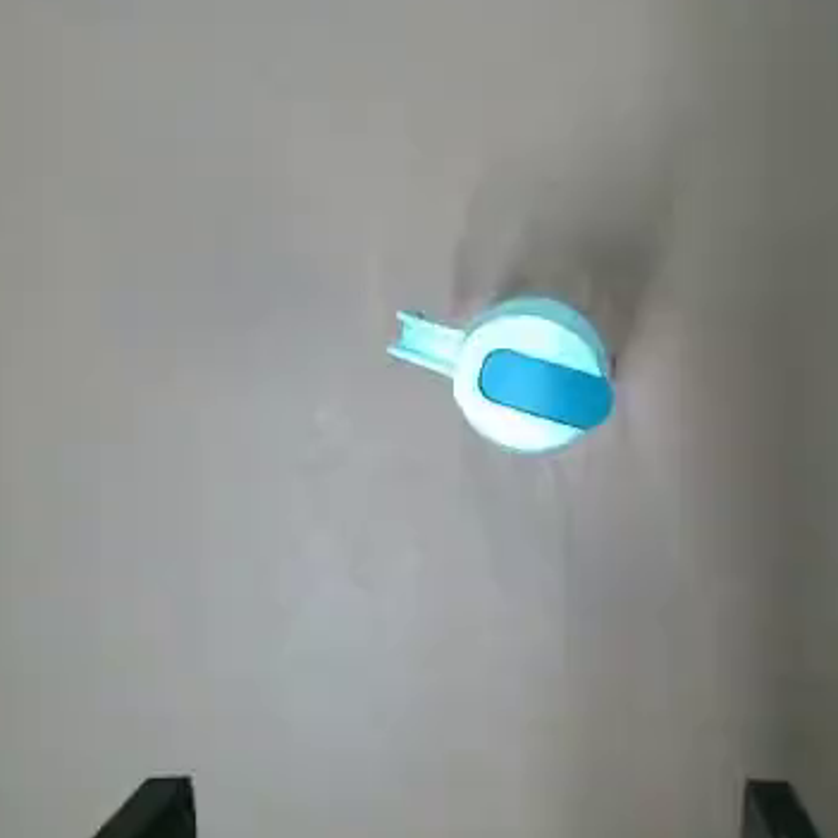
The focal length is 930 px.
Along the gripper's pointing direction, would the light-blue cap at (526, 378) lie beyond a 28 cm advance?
no
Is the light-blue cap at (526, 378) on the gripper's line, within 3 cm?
no
